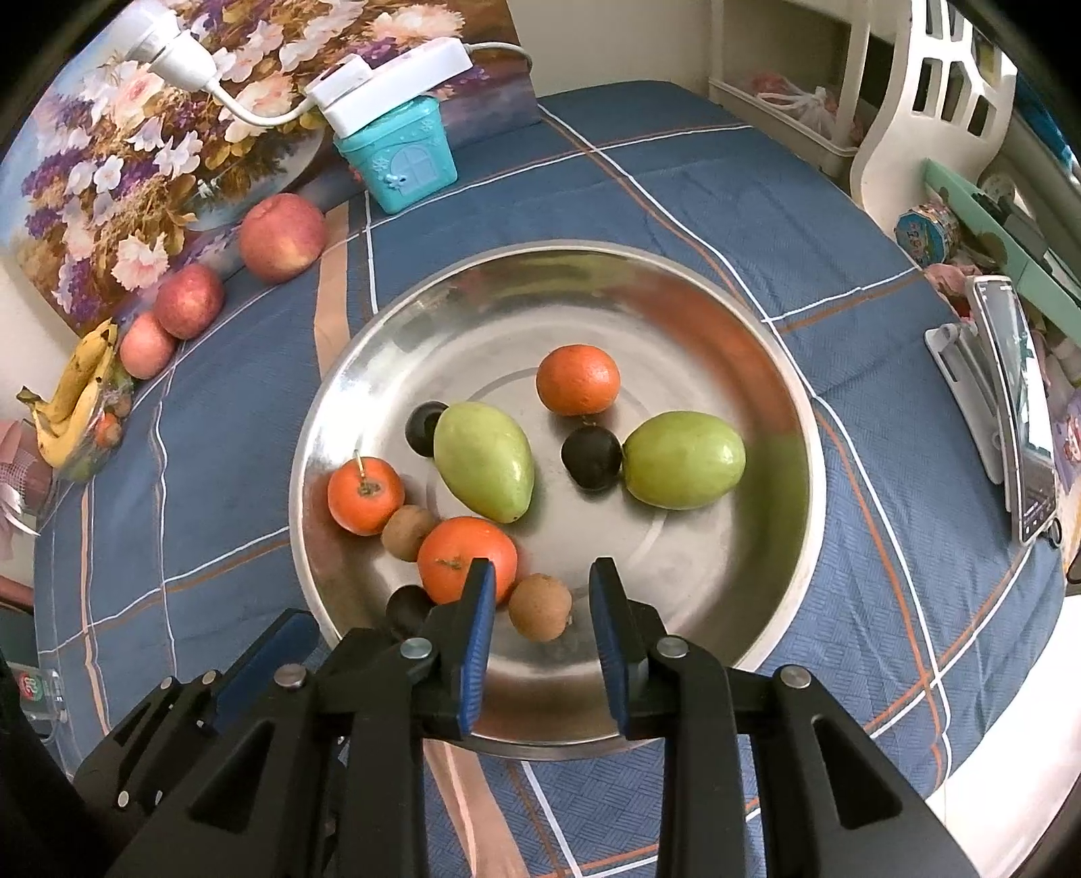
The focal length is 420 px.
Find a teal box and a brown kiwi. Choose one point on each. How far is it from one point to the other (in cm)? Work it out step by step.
Teal box: at (399, 153), depth ~ 24.0 cm
Brown kiwi: at (538, 608), depth ~ 14.8 cm
Difference in the image plane ~ 31.1 cm
Depth difference = 24.0 - 14.8 = 9.2 cm
Total distance = sqrt(difference in the image plane**2 + depth difference**2) = sqrt(31.1**2 + 9.2**2) = 32.4 cm
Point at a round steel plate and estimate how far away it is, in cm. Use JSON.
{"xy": [726, 571], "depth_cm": 15.8}
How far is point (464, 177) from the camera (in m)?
0.288
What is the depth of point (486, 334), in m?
0.218
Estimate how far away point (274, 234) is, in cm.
23.8
